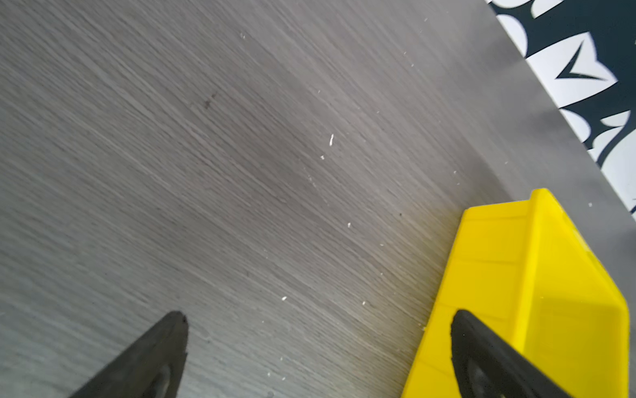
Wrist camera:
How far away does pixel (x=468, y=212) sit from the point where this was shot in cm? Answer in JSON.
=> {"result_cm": 30.1}
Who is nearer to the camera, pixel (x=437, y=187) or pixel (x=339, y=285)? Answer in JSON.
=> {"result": "pixel (x=339, y=285)"}
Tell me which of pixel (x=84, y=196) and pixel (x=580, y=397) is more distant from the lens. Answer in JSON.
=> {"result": "pixel (x=580, y=397)"}
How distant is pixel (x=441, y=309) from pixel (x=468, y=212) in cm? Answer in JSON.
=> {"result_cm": 10.5}
